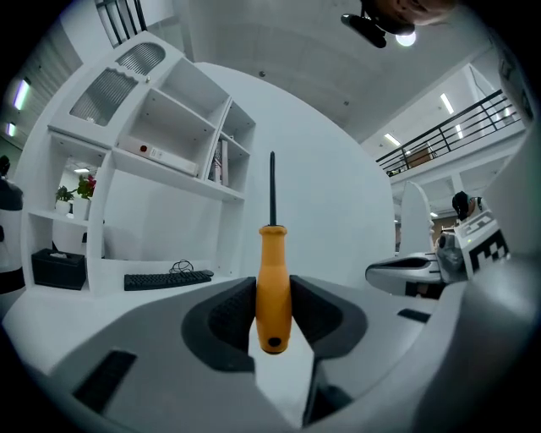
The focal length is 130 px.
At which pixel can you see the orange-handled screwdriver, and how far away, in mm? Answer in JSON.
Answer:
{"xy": [272, 279], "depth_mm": 87}

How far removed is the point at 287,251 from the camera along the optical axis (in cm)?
104.1

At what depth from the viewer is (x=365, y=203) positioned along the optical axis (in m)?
1.38

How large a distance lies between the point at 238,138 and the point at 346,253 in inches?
58.20

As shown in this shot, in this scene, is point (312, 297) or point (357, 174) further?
point (357, 174)

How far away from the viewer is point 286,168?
1.12m

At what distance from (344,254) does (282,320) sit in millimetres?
1394

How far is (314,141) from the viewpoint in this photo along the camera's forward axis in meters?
1.26

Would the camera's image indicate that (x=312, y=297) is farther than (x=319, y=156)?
No

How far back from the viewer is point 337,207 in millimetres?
1233

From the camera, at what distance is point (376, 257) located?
1.36 meters

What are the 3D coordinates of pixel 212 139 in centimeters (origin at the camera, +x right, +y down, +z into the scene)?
(-29.7, -40.2, 56.2)

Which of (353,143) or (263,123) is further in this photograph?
(353,143)

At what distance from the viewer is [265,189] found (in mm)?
1062

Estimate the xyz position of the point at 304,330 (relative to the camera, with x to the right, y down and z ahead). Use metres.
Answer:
(0.024, 0.081, 0.072)

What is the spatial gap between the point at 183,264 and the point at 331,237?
1.24 m

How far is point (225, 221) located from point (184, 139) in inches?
22.68

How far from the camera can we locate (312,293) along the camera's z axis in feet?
0.23
